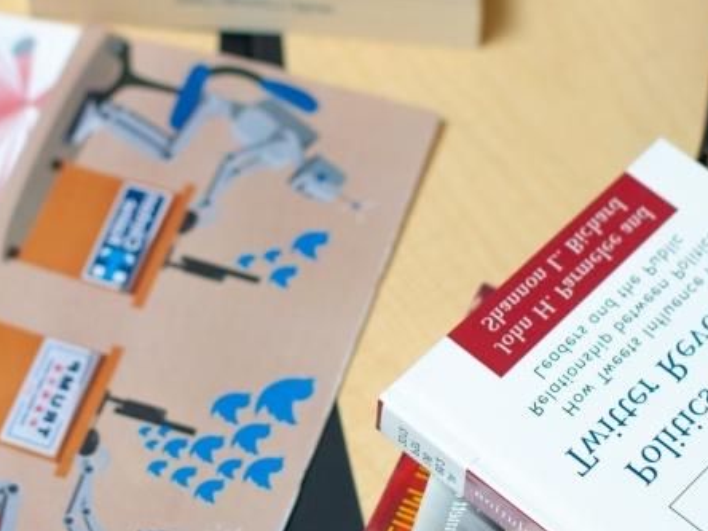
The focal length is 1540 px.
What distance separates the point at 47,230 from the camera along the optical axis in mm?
793

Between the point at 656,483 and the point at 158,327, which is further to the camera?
the point at 158,327

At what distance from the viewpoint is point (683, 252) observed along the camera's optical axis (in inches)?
27.0

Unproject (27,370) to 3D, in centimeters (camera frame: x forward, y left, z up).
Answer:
(75, 16, -5)

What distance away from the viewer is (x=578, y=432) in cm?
64

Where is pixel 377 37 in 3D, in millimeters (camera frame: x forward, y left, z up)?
(871, -13, 129)

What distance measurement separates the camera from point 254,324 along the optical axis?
0.77 metres

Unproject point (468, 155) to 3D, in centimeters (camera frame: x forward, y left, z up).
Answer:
(84, -6, 6)

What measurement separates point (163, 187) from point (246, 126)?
58mm

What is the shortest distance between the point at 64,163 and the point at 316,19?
0.54 ft

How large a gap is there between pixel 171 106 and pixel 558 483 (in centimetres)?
33

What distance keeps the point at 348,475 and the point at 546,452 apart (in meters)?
0.14

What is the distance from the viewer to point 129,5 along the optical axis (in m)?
0.86

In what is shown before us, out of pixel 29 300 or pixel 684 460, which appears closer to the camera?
pixel 684 460

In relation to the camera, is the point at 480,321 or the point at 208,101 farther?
the point at 208,101

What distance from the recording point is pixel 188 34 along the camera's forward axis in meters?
0.87

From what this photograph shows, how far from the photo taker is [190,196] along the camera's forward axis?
0.80m

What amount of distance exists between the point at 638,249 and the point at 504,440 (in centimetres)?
11

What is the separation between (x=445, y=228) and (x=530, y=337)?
17 centimetres

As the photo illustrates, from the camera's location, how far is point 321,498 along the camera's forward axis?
2.41 feet

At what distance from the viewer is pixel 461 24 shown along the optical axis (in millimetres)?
856
